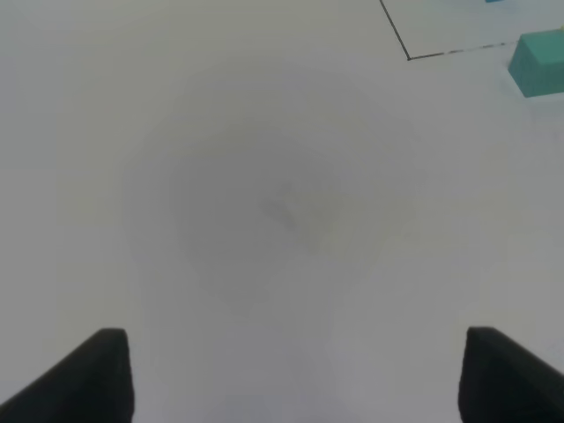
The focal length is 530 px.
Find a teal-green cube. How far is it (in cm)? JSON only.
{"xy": [539, 62], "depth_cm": 46.1}
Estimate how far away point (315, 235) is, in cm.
40.9
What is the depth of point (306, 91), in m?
0.50
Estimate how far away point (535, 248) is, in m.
0.39
